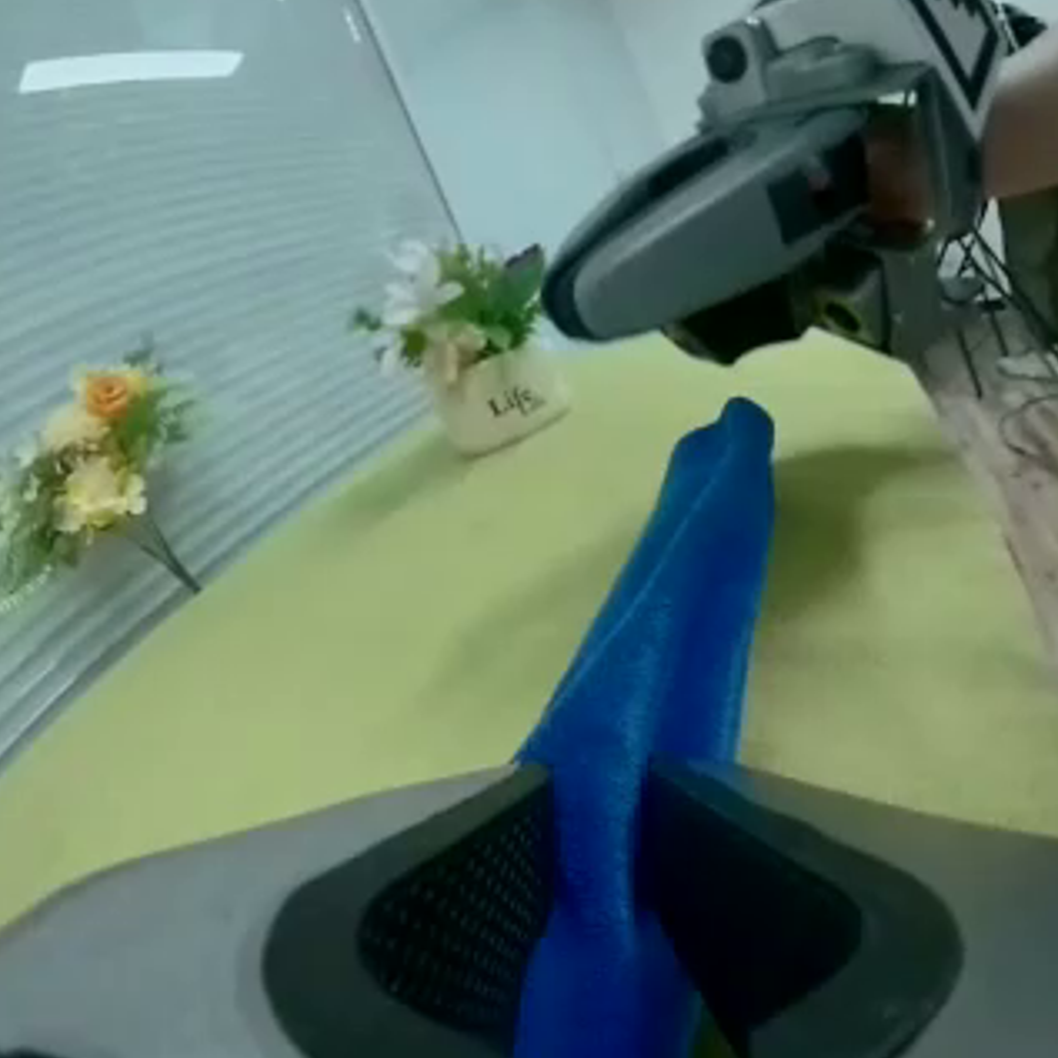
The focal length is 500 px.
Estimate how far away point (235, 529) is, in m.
0.487
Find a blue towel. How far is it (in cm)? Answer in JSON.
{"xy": [652, 679], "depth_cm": 12.3}
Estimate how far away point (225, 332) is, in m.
0.489
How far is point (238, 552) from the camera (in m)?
0.486
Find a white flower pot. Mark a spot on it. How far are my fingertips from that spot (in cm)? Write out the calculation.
Where the fingertips would meet: at (620, 742), depth ≈ 11.0 cm
White flower pot: at (512, 395), depth ≈ 43.7 cm
Forward = object depth − fingertip depth = 43.7 − 11.0 = 32.7 cm
Right of the fingertips ≈ -7.3 cm
Down from the fingertips ≈ -15.5 cm
Distance = √(forward² + right² + down²) = √(32.7² + (-7.3)² + (-15.5)²) = 36.9 cm
